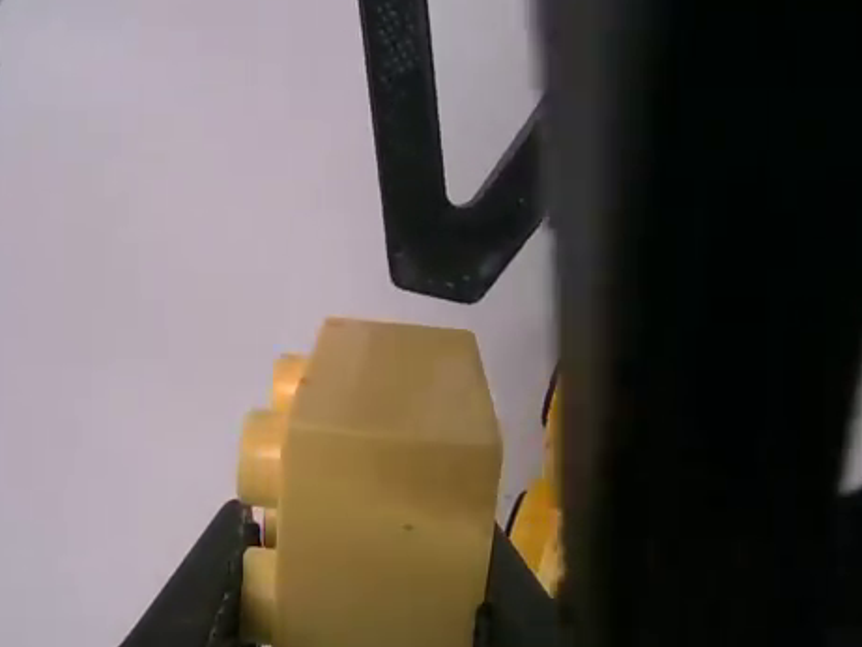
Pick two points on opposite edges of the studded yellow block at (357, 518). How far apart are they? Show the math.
Actual size ≈ 1.9 cm
Endpoints: (273, 518), (492, 518)
Size in pixels = 492 − 273 = 219 px
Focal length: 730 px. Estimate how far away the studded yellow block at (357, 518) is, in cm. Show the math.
Depth = focal length × actual size ÷ size in pixels = 730 × 1.9 ÷ 219 = 6.3 cm
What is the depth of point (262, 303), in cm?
31.9
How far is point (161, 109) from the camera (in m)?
0.37
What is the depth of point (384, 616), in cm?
6.4
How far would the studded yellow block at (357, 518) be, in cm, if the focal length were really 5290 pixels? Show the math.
Depth = focal length × actual size ÷ size in pixels = 5290 × 1.9 ÷ 219 = 45.9 cm
